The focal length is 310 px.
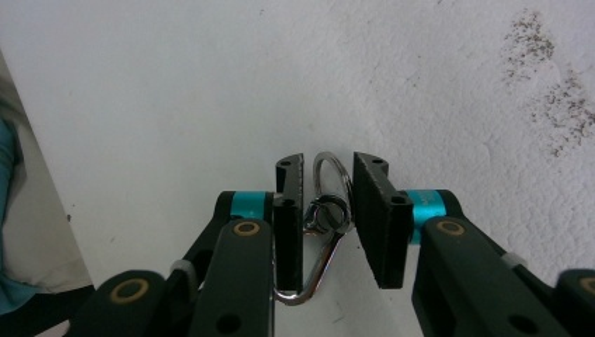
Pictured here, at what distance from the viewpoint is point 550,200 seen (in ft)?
0.358

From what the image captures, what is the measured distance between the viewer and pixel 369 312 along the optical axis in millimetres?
120

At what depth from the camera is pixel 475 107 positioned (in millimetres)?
116

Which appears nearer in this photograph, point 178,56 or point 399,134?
point 399,134

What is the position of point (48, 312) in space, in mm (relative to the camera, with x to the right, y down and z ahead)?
(-303, 176, 369)

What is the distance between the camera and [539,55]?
113mm

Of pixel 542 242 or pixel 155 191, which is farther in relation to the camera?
pixel 155 191

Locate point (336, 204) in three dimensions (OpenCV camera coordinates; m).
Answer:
(0.013, 0.012, 0.100)

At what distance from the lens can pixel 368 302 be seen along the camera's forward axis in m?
0.120

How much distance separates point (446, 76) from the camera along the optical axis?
11.9cm

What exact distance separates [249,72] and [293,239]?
88 millimetres

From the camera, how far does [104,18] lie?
0.153 metres

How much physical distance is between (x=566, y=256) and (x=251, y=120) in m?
0.129

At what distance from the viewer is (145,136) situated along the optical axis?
0.474 ft

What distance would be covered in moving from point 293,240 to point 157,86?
4.36 inches
